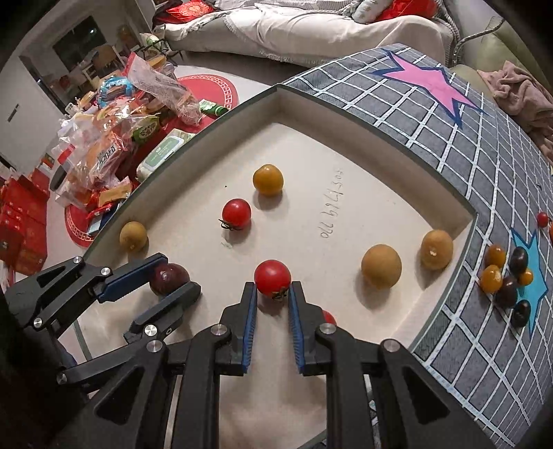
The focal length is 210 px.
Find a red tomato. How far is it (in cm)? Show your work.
Position in the image: (271, 276)
Opposite edges: (255, 271), (289, 285)
Apparent size = sqrt((289 - 255)^2 + (285 - 271)^2) = 37 px
Physical size: about 2.1 cm
Distance = focal length * physical size / apparent size = 210 * 2.1 / 37 = 11.9 cm
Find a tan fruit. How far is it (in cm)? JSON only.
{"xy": [381, 264], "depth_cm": 10.7}
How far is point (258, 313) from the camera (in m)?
0.128
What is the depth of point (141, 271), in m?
0.121
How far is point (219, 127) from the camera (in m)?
0.161
